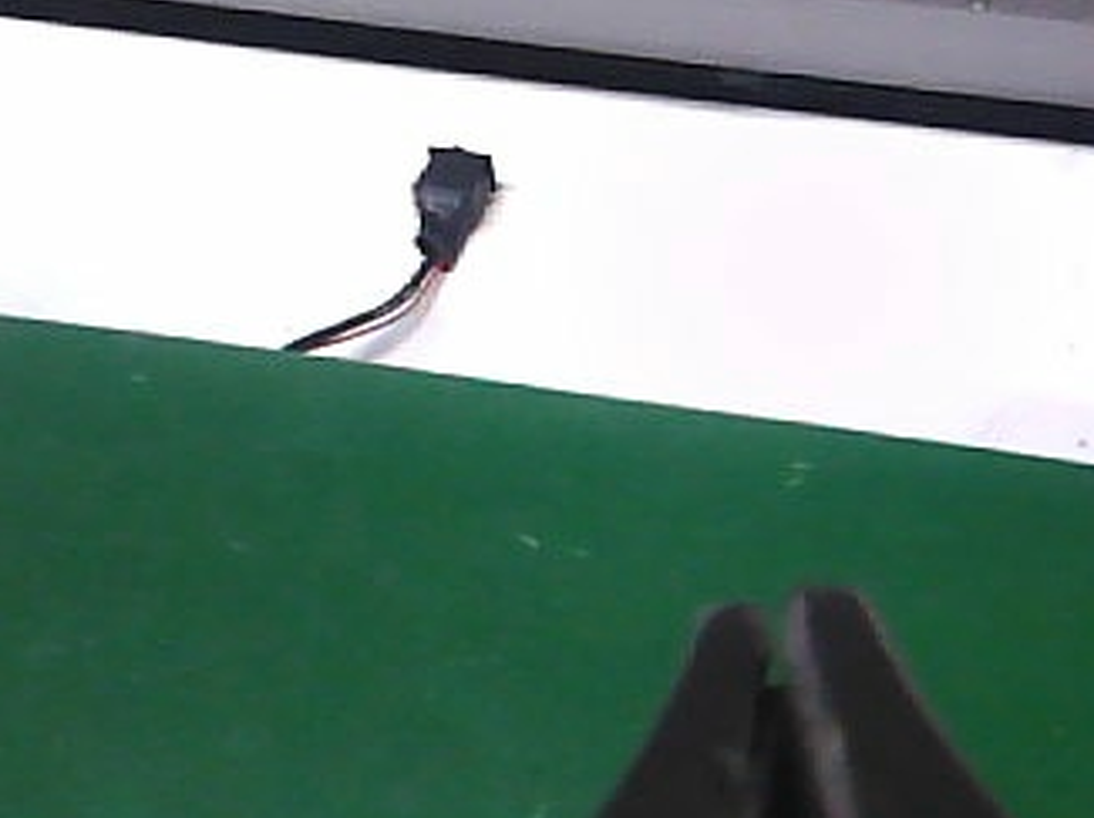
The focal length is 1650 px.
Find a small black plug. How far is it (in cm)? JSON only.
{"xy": [452, 196], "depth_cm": 50.4}
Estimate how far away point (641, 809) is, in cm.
8.4
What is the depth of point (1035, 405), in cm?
45.8
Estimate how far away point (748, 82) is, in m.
0.549
